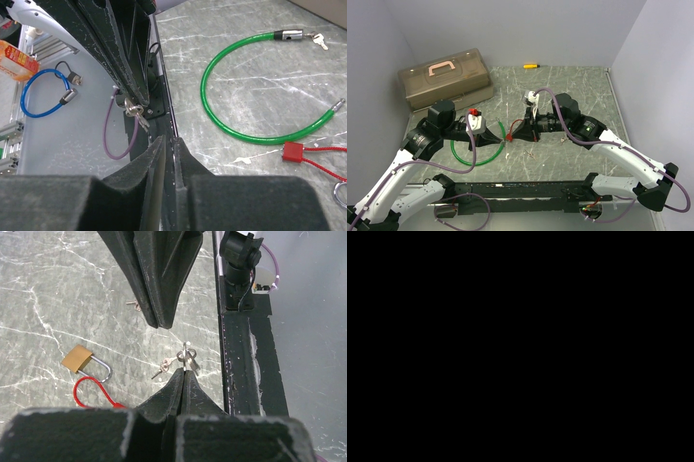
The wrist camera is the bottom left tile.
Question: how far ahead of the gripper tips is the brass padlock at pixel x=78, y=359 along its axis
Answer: 7.7 inches more.

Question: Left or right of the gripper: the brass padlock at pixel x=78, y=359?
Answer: The brass padlock at pixel x=78, y=359? left.

